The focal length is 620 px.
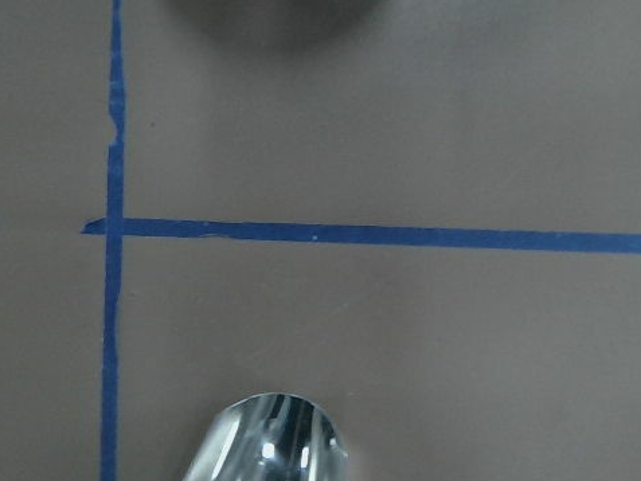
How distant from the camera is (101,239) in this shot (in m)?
0.355

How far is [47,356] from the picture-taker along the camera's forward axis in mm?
362

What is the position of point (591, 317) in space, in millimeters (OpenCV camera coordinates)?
(141, 40, 317)

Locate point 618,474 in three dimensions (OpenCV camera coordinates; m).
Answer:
(0.155, 0.122, 0.316)

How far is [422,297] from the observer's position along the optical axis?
1.080ft

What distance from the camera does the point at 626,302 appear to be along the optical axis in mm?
315

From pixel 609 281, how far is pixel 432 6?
171mm

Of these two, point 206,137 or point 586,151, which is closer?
point 586,151

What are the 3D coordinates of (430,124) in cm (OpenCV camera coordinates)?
(5.8, -6.1, 32.7)

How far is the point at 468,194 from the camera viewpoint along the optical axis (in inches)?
12.80

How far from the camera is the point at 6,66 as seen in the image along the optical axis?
36.1 cm

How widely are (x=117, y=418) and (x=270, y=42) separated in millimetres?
227

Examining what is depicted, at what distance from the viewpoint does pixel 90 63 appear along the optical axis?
0.354 m

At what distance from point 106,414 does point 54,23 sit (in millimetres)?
224

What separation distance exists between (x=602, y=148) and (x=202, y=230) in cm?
21.7

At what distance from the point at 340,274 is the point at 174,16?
169mm

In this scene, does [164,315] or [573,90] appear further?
[164,315]

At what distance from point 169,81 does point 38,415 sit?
206 millimetres

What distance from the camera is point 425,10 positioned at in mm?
327

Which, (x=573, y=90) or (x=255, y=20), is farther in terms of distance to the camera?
(x=255, y=20)

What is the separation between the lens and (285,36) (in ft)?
1.109
